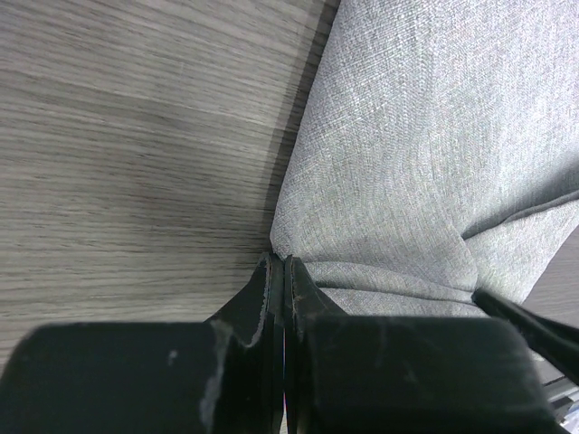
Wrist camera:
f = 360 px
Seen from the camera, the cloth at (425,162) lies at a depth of 7.0 in.
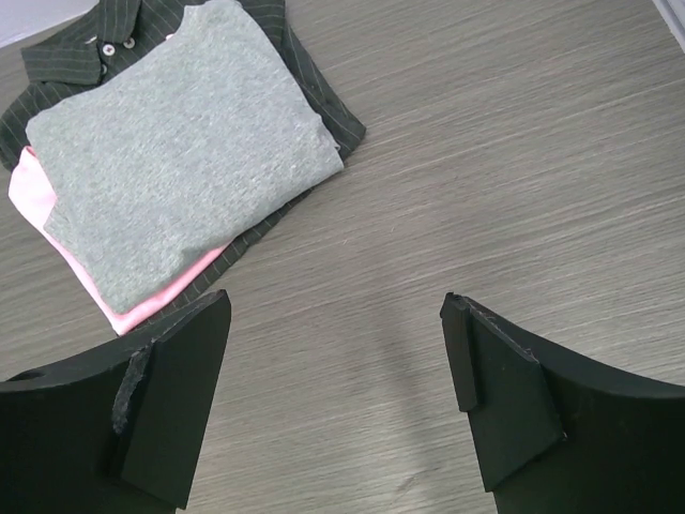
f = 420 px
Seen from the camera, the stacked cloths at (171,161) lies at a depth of 13.4 in.
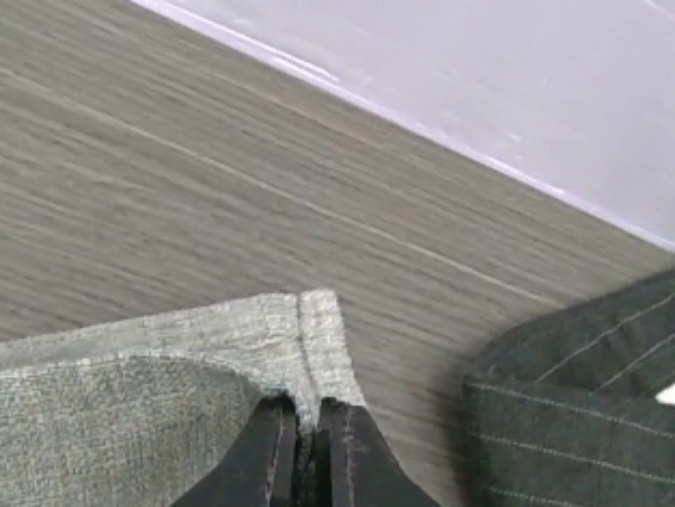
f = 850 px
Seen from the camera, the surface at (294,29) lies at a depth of 9.8 in.
